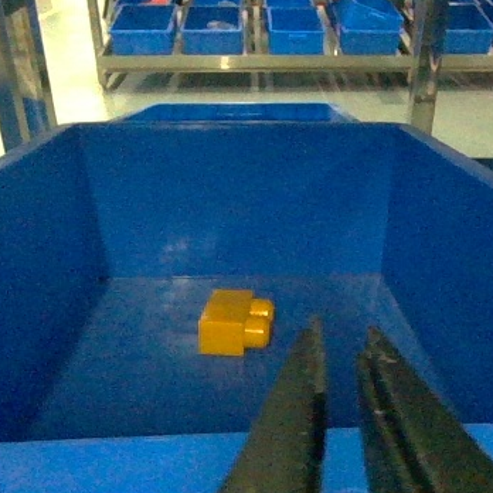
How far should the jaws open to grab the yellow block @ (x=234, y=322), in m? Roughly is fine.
The yellow block @ (x=234, y=322) measures 0.06 m across.
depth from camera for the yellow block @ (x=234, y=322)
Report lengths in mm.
Looking through the camera, the yellow block @ (x=234, y=322) is about 478 mm away.
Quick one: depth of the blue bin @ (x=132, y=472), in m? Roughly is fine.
Relative to the camera, the blue bin @ (x=132, y=472) sits at a depth of 0.13 m.
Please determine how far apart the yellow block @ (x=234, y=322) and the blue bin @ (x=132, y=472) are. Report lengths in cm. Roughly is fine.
The distance of the yellow block @ (x=234, y=322) from the blue bin @ (x=132, y=472) is about 35 cm.
